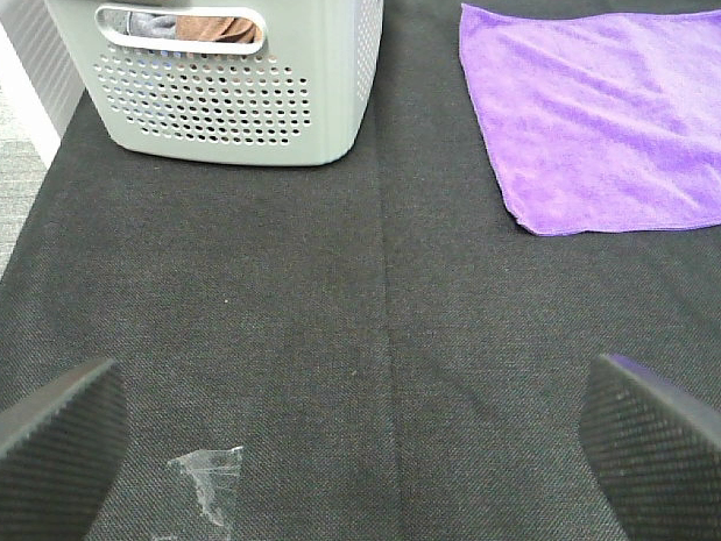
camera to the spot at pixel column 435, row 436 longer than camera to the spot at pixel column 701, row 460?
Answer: Yes.
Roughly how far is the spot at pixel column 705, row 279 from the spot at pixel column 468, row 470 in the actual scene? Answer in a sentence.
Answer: It comes to 23.2 centimeters.
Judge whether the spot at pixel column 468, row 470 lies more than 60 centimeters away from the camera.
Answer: No.
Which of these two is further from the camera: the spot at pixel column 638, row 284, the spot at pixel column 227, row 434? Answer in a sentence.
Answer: The spot at pixel column 638, row 284, it's more distant.
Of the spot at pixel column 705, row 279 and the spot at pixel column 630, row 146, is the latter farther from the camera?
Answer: Yes.
